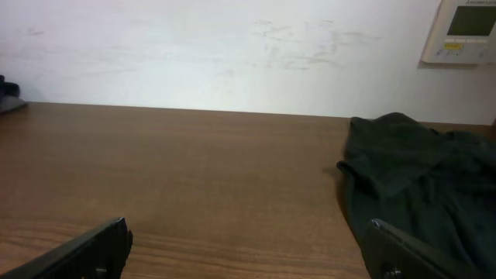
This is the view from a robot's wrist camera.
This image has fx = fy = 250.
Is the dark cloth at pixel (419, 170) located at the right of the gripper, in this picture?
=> yes
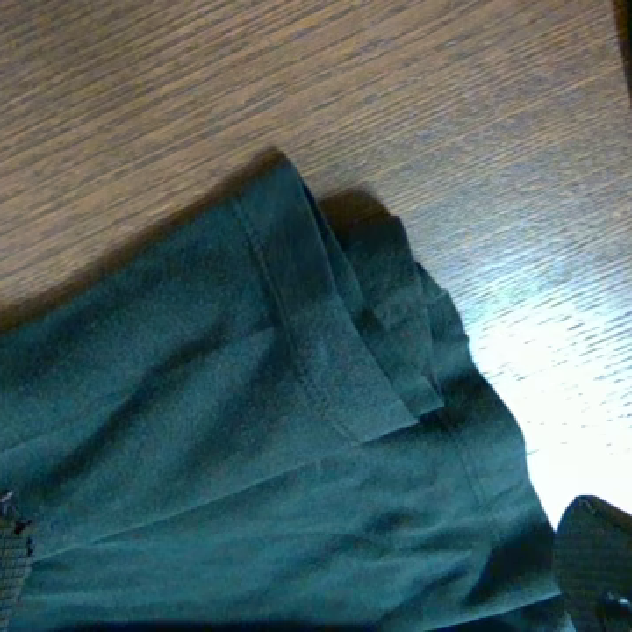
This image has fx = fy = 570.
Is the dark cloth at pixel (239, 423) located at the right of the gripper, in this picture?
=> no
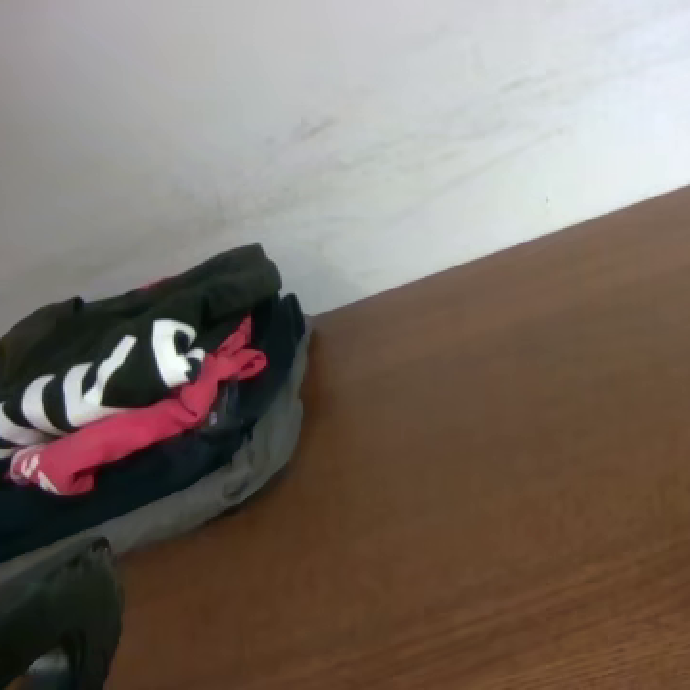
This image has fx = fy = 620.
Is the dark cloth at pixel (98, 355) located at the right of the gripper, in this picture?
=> no
